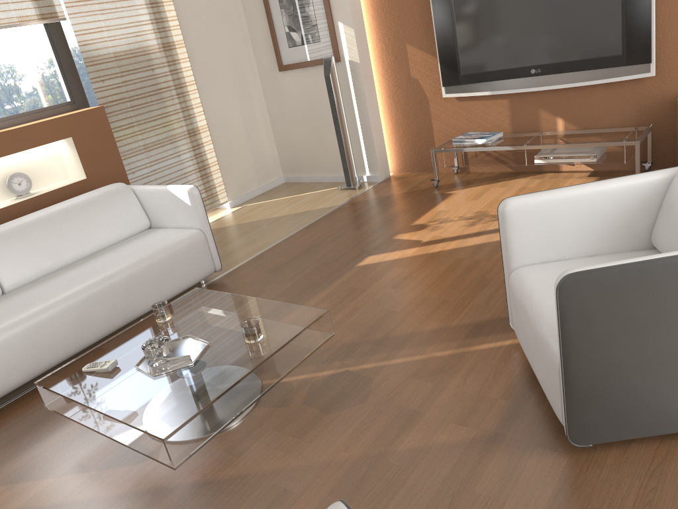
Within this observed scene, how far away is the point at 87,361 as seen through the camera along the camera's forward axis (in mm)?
2542

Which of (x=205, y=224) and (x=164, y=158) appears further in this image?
(x=164, y=158)

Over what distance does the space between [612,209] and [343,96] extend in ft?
11.3

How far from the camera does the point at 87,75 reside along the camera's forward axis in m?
4.70

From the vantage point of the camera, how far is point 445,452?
2.02 metres

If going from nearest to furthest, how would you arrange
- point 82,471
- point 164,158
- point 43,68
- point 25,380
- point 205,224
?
point 82,471, point 25,380, point 205,224, point 43,68, point 164,158

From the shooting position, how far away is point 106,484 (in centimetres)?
223

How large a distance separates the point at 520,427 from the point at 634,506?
0.46 metres

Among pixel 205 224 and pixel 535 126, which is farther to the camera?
pixel 535 126

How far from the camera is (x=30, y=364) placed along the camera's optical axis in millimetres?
2979

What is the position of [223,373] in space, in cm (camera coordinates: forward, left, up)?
(222, 44, -45)

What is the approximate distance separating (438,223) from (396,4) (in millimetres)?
2061

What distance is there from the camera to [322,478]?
2027 mm

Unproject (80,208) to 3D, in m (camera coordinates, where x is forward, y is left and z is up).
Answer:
(3.80, 1.67, 0.30)

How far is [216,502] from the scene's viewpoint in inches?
79.5

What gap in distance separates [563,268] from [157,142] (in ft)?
12.2

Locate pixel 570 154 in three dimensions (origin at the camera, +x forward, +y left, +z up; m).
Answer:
(4.20, -1.66, 0.71)

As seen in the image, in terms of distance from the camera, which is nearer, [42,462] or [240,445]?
[240,445]

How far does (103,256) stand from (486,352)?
2.45 metres

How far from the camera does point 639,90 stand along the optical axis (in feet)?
13.5

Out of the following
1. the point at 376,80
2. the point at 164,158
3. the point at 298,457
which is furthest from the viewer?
the point at 376,80

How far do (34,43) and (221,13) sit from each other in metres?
1.70

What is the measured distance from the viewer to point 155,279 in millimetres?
3530
